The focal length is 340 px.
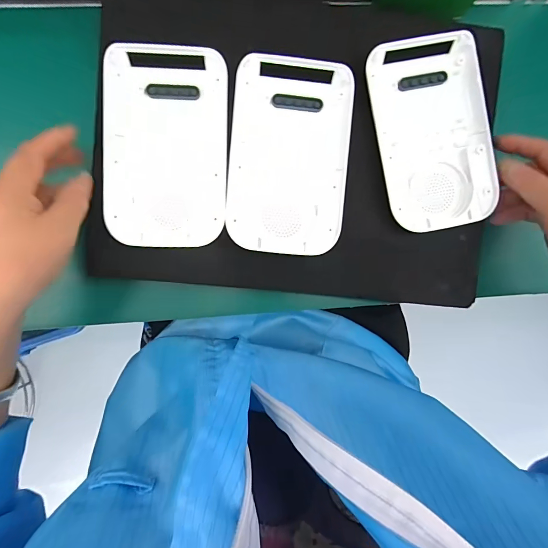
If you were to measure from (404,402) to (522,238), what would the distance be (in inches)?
10.03

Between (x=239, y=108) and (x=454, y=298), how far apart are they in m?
0.252

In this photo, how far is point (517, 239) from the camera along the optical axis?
1.229 ft

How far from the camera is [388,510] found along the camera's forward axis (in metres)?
0.140

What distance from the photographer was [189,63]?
27.9cm

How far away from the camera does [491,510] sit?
0.599 feet

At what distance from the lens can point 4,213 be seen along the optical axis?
0.714 feet

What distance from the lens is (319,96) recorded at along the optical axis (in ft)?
0.947

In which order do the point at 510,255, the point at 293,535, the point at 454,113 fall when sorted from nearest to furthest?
the point at 293,535
the point at 454,113
the point at 510,255

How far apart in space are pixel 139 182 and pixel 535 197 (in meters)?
0.324

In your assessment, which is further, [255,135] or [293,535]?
[255,135]

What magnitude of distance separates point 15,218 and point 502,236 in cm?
46.7

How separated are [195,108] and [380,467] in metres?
0.300

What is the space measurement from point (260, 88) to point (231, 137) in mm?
51

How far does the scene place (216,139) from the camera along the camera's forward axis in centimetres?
27.9

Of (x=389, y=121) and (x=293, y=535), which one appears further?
(x=389, y=121)

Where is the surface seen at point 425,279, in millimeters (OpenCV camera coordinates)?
(138, 5, 309)

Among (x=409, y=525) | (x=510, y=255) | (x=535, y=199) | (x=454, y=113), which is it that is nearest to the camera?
(x=409, y=525)

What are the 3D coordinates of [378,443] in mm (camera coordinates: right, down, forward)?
(68, 111, 221)

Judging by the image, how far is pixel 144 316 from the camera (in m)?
0.407

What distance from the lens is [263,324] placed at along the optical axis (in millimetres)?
398

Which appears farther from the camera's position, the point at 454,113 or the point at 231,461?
the point at 454,113

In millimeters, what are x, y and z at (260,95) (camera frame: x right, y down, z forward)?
(-11, -150, 285)
